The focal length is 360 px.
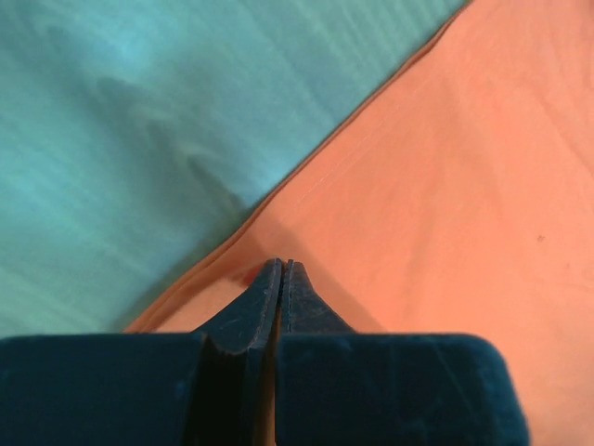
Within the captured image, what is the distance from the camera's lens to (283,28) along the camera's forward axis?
6.18 inches

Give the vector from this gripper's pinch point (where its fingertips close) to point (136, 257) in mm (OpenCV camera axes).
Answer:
(-70, -2, 19)

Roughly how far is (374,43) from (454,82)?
0.05 metres

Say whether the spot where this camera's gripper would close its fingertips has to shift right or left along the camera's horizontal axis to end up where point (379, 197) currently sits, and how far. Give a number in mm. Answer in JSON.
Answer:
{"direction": "right", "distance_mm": 50}

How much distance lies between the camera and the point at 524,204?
0.24m

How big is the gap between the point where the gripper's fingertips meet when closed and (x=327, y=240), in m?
0.06

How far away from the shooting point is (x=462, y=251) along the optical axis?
23.6 cm

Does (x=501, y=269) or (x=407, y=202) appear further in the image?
(x=501, y=269)

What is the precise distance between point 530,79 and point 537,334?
0.20m

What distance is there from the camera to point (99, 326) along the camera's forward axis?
0.17 meters

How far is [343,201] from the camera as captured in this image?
0.19 meters

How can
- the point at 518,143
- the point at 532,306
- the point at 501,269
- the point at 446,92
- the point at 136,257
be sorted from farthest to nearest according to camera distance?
the point at 532,306 > the point at 501,269 > the point at 518,143 > the point at 446,92 > the point at 136,257

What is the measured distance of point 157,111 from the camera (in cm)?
15.2

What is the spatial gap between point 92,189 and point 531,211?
0.26 metres

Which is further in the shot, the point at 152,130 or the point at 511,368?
the point at 511,368

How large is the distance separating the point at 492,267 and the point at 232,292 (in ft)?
0.59

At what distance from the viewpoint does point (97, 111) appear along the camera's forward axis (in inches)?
5.70

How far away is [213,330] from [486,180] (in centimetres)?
20.3

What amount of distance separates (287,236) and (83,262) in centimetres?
9.5

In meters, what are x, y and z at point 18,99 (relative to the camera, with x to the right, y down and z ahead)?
(-0.106, -0.048, 0.135)

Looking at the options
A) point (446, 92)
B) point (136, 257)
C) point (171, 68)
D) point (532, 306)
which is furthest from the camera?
point (532, 306)

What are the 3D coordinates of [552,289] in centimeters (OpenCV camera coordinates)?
(19.8, 4.8, 28.1)

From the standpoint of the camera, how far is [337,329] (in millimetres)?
80

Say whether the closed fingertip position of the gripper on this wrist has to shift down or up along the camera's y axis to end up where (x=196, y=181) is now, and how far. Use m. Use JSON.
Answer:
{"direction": "up", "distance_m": 0.038}

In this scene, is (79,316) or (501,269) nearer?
(79,316)

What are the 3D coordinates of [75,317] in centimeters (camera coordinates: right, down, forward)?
(-10.5, 4.2, 16.8)

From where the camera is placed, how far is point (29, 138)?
140 mm
